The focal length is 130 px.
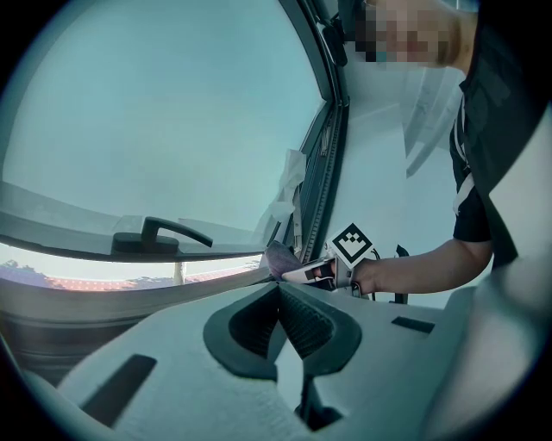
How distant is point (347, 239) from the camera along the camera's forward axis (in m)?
0.210

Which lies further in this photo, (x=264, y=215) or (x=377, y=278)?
(x=264, y=215)

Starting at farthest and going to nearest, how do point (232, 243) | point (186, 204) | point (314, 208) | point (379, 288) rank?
point (314, 208), point (232, 243), point (186, 204), point (379, 288)

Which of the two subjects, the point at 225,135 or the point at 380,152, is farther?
the point at 380,152

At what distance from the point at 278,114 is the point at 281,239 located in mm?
448

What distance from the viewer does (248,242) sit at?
0.462 m

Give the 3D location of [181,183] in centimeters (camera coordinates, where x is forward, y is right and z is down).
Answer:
(21.8, -18.7, -7.1)

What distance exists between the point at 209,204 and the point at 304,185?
360 mm

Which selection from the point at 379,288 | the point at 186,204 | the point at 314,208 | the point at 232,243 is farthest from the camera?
the point at 314,208

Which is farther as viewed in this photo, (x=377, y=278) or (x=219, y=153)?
(x=219, y=153)

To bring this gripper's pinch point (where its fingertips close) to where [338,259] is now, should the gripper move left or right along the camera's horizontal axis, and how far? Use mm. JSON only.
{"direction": "right", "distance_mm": 98}

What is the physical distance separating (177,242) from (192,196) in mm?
100

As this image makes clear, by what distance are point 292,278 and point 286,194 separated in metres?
0.290

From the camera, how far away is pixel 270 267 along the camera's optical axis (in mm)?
294

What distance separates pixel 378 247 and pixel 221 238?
20.02 inches

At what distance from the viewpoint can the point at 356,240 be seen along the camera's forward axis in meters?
0.204

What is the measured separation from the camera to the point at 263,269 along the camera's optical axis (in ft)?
1.407

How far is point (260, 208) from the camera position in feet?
1.452

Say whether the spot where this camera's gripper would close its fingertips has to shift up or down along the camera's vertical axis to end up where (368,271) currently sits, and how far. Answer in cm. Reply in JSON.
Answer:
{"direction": "down", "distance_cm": 4.3}

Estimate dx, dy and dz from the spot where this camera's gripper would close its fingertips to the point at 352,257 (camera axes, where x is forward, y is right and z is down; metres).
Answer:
(0.087, 0.119, 0.013)

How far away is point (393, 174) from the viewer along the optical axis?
37.7 cm

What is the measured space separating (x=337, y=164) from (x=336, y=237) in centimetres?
38.3

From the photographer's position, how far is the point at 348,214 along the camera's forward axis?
442 millimetres

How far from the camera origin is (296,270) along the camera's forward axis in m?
0.251

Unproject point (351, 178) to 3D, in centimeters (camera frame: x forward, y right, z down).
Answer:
(45.7, 29.1, -15.8)

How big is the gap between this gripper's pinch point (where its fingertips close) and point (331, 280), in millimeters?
171

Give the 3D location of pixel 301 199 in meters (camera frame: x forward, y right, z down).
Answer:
(0.501, 0.096, -0.077)
